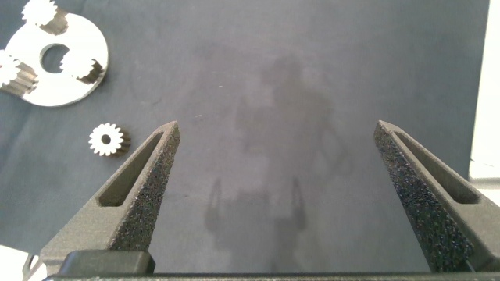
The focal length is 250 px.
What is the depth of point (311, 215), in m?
0.34
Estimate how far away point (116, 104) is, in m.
0.36
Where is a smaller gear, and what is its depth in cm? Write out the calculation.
Location: (110, 140)
Endpoints: (109, 123), (109, 155)
Span in the image = 155 - 123 = 32 px
Real span: about 4.1 cm
Depth = focal length * real span / span in the image = 250 * 4.1 / 32 = 32.0 cm
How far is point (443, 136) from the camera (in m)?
0.36
